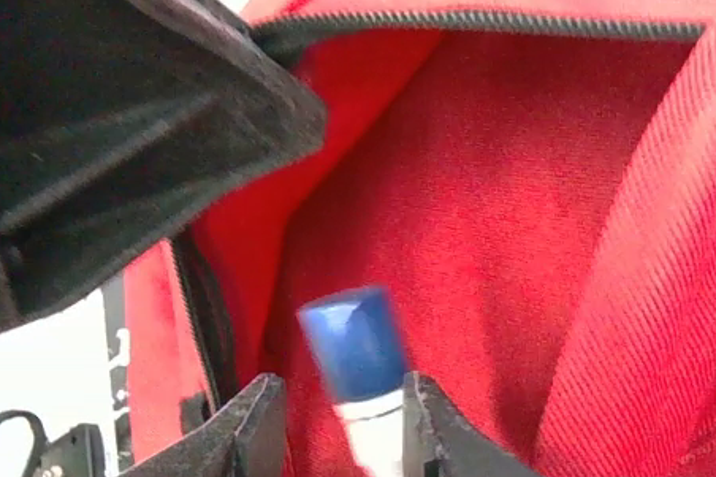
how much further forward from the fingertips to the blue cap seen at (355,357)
0.9 cm
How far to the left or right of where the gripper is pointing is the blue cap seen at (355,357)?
Right by 0.3 cm
